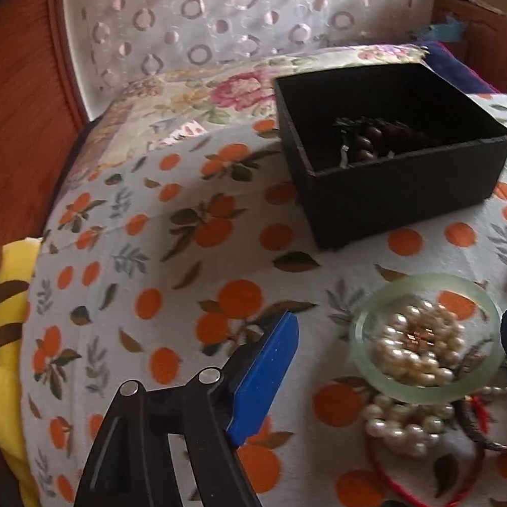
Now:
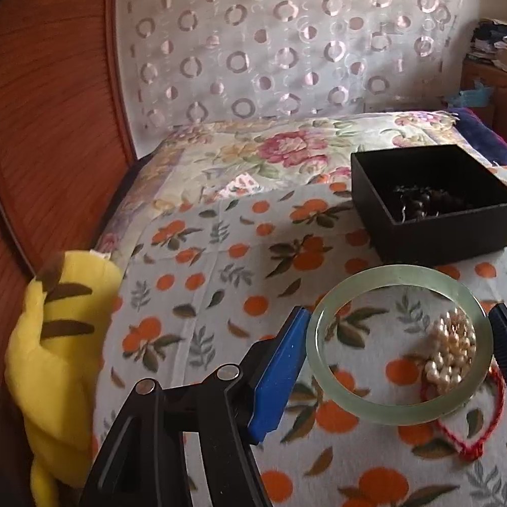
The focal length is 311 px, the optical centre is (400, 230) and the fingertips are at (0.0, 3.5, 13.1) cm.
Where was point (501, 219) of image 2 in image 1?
[481, 160]
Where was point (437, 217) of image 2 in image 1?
[390, 159]
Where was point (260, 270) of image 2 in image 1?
[156, 250]
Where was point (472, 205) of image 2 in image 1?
[441, 141]
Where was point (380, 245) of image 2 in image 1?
[307, 203]
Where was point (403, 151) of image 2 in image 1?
[347, 71]
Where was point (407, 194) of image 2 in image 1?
[351, 129]
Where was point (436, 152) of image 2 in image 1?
[392, 73]
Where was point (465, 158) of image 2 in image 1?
[431, 78]
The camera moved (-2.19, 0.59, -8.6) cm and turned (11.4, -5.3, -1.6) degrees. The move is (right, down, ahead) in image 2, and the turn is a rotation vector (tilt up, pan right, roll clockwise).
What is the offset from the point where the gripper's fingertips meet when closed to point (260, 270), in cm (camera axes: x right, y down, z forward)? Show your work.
In image 1: (156, 250)
Lens distortion: too large to triangulate
Estimated depth ≈ 25.0 cm
Right of the camera ≈ -12.3 cm
Down from the camera ≈ 3.4 cm
From the fingertips = (right, down, depth) - fingertips = (-12.3, 3.4, 25.0) - (0.0, 3.5, 13.1) = (-12.3, -0.1, 11.9) cm
Between the fingers? no
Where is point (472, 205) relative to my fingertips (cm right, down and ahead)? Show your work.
In image 1: (441, 141)
Lens distortion: small
Corrected for the turn = (441, 141) rotated by (-11.4, 5.3, 1.6) degrees = (470, 206)
Disparity in x = 470 - 472 = -2 px, too small to triangulate
Estimated depth ≈ 32.5 cm
Right of the camera ≈ 7.7 cm
Down from the camera ≈ -2.7 cm
From the fingertips = (right, down, depth) - fingertips = (7.7, -2.7, 32.5) - (0.0, 3.5, 13.1) = (7.7, -6.2, 19.4) cm
Between the fingers? no
